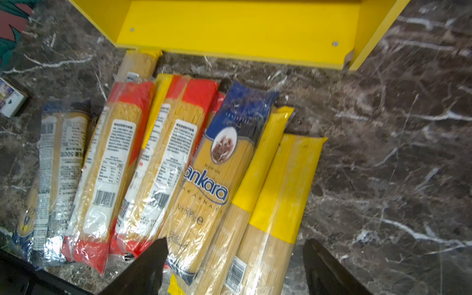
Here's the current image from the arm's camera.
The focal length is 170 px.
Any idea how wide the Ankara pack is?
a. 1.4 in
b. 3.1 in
b. 3.1 in

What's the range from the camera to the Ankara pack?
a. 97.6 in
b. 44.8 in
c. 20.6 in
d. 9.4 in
d. 9.4 in

